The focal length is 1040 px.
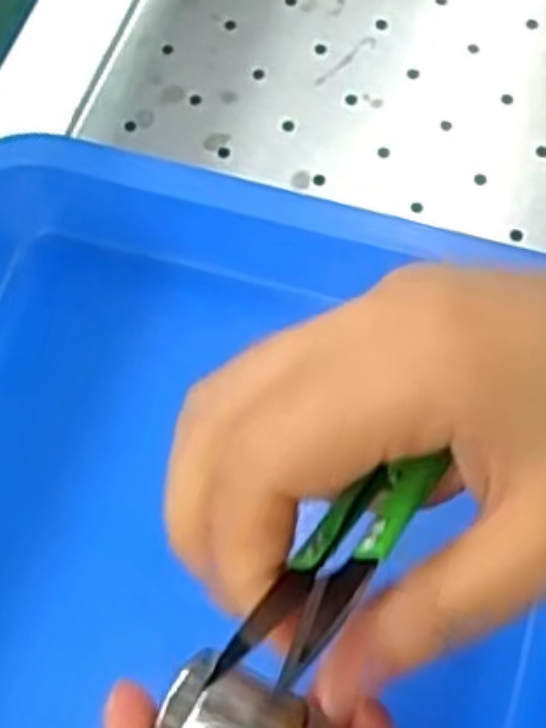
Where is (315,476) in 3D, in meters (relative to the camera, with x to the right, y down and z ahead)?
(0.008, 0.020, 0.185)

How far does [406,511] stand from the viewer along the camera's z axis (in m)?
0.190

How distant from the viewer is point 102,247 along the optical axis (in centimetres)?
39.3

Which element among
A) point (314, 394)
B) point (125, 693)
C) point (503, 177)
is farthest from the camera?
point (503, 177)

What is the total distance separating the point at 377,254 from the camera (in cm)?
36.0

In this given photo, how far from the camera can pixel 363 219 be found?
36.1 centimetres

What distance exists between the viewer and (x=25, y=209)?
383 mm

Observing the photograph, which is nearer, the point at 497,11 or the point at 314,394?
the point at 314,394

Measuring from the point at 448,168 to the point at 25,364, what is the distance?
0.576 feet

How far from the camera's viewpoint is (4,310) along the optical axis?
0.379 meters

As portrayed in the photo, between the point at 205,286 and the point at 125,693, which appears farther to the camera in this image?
the point at 205,286

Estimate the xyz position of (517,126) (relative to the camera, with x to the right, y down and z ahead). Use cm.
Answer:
(9.6, -9.3, 40.9)

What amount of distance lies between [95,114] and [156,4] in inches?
2.25

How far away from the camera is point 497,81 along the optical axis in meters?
0.420

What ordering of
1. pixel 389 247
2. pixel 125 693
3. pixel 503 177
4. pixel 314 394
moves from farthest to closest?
pixel 503 177
pixel 389 247
pixel 125 693
pixel 314 394

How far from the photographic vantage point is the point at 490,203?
15.67 inches

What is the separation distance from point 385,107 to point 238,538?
270mm

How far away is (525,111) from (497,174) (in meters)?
0.031

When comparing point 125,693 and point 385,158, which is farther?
point 385,158

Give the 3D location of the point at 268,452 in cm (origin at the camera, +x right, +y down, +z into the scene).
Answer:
(-0.1, 1.6, 18.4)

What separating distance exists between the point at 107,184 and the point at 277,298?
0.071 metres

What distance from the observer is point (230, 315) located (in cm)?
38.8

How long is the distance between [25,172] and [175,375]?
0.088 metres
